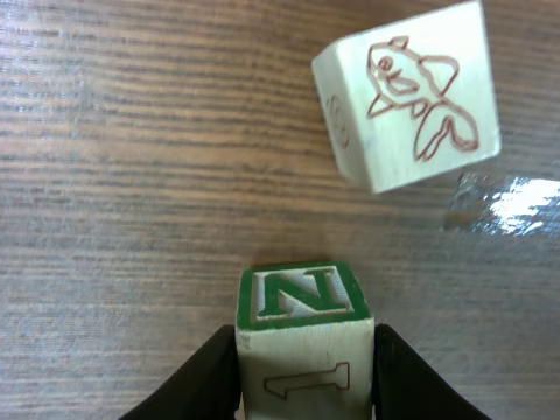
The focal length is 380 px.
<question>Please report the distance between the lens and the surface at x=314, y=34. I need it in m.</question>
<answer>0.10 m.</answer>
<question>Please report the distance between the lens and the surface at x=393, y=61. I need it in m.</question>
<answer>0.07 m.</answer>
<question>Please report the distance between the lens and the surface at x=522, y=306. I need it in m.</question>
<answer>0.12 m.</answer>
